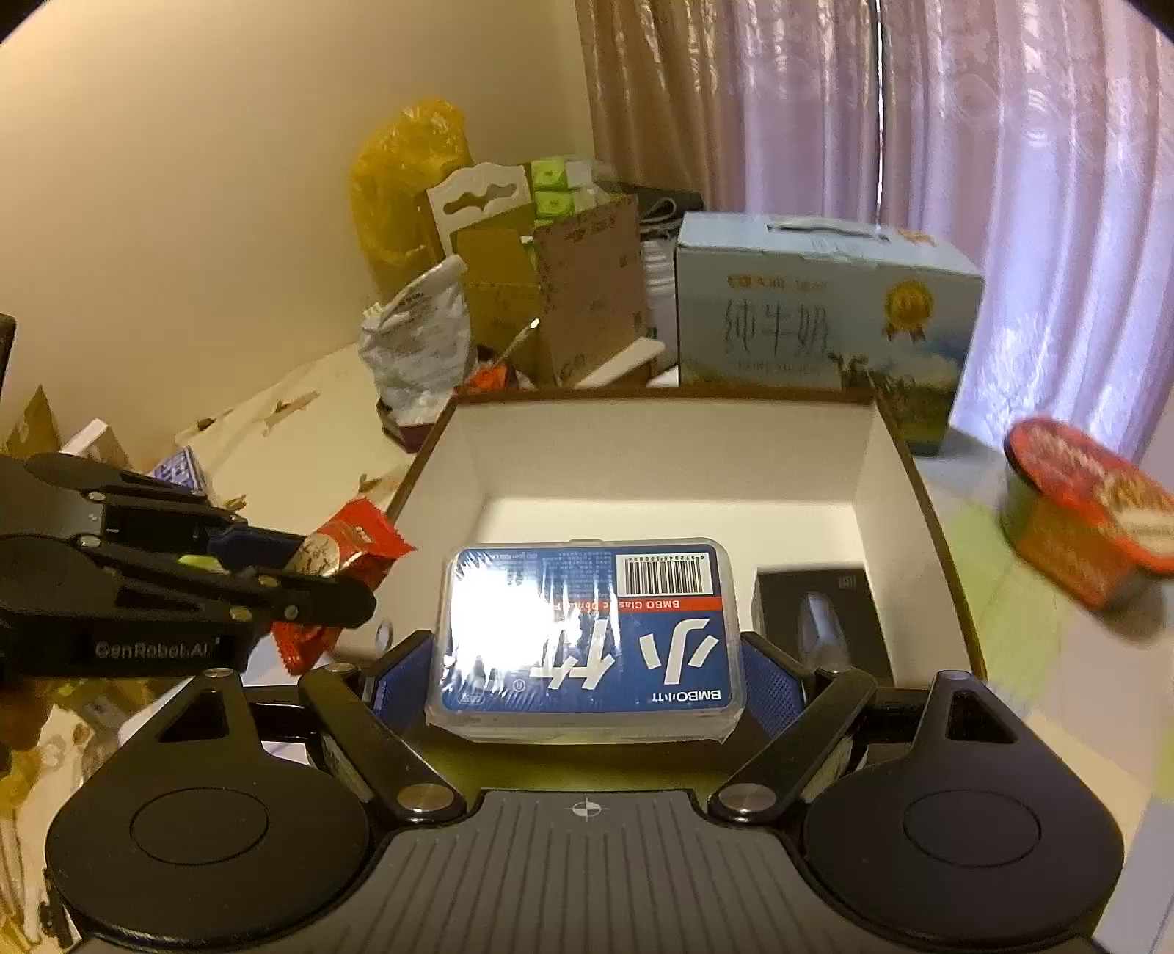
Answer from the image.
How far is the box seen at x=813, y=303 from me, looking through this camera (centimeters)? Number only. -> 40.8
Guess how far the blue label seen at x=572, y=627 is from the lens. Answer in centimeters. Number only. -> 12.9
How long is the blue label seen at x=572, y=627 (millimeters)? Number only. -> 67
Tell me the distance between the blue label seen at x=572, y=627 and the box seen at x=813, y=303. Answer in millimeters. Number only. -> 393
